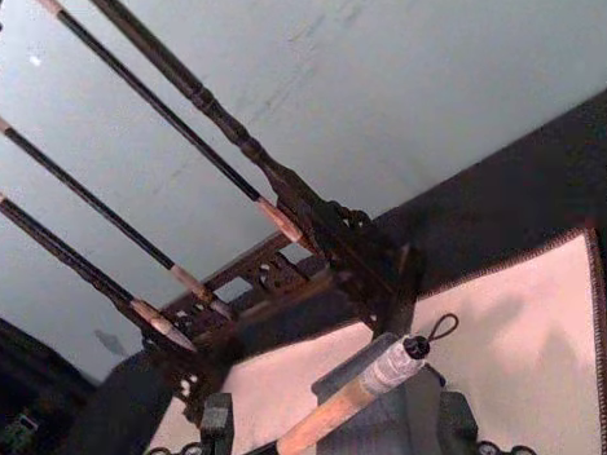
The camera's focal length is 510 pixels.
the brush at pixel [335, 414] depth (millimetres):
234
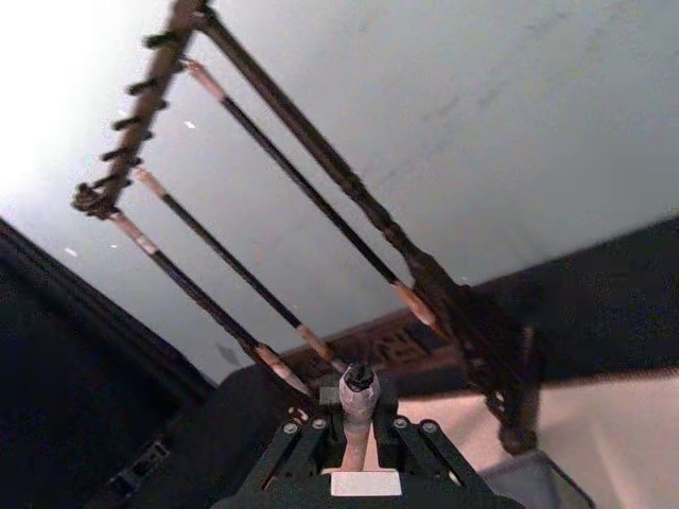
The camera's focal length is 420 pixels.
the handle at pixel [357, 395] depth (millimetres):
145
